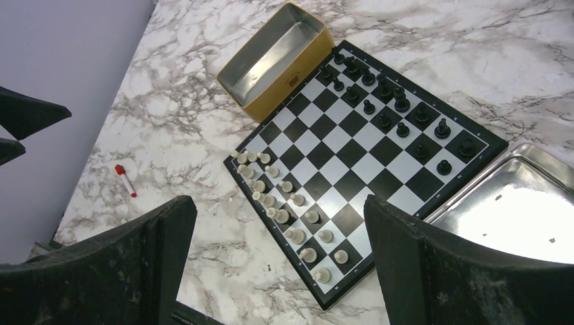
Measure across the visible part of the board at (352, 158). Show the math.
True span ≈ 28.3 cm
Opposite edges: (271, 233), (427, 91)
Span in pixels = √((427 - 271)² + (233 - 91)²) = 211 px
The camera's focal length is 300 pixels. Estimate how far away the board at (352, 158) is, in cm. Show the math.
Distance = focal length × true span / span in pixels = 300 × 28.3 / 211 = 40.2 cm
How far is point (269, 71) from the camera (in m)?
0.544
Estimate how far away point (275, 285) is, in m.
0.404
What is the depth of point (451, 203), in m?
0.334
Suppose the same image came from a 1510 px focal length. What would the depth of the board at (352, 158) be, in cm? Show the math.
Distance = focal length × true span / span in pixels = 1510 × 28.3 / 211 = 202.5 cm
